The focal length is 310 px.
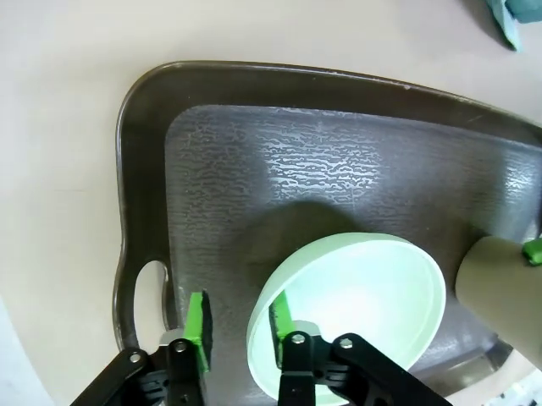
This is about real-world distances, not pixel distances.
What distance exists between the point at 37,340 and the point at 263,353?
0.187 metres

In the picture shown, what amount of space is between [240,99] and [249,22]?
0.046 meters

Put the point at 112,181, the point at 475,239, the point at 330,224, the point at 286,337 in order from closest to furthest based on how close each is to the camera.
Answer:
the point at 286,337 < the point at 112,181 < the point at 330,224 < the point at 475,239

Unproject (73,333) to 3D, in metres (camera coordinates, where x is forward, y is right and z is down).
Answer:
(0.185, -0.142, 0.093)

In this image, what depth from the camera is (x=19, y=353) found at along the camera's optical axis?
0.183 metres

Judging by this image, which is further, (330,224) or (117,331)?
(330,224)

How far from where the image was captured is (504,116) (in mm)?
160

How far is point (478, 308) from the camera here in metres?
0.193

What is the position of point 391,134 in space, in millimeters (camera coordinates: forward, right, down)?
(175, 78, -46)

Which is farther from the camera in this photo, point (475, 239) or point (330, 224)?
point (475, 239)

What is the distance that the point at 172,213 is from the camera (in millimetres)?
168

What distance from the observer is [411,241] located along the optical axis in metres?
0.200

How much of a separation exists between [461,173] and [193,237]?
192mm

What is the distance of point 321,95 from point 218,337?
0.546 feet

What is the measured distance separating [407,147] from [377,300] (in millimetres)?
99

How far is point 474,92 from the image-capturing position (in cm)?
17.8

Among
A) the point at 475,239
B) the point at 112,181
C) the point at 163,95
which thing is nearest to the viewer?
the point at 163,95

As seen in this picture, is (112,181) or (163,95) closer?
(163,95)

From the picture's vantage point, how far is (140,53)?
142 millimetres

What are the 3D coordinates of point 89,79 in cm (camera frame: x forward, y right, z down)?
(14.1, -9.7, -7.2)

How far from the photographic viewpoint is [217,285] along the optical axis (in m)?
0.186

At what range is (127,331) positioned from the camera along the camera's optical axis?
151mm

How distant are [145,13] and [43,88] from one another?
7.3 centimetres
